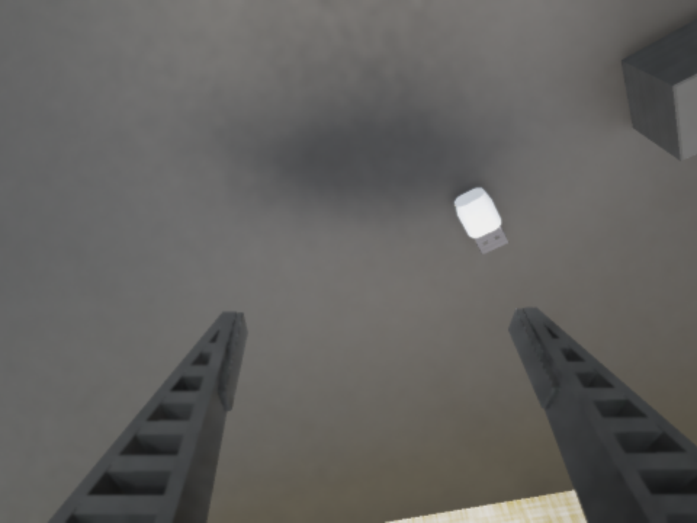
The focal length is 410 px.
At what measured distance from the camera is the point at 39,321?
0.693 ft

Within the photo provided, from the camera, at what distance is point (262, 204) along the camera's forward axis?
6.76 inches

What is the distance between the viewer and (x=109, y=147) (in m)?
0.152

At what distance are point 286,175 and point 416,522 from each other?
1.286ft

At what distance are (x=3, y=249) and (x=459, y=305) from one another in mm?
219

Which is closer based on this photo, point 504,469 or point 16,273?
point 16,273

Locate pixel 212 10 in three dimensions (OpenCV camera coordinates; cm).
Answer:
(-4.2, -7.8, 12.6)

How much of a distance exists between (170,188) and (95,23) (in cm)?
6.0

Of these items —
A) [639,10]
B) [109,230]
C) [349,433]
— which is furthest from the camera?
[349,433]

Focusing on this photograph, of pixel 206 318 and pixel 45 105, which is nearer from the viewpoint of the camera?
pixel 45 105

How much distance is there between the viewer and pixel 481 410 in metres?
0.286

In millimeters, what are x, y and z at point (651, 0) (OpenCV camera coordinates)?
(93, -81, 132)

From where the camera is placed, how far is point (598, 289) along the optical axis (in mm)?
214

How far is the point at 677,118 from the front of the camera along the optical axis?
0.128m

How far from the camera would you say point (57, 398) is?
25.8cm

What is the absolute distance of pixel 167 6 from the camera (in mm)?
125

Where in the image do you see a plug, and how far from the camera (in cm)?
(481, 220), 17.2 cm

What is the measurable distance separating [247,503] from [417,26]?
1.323 ft
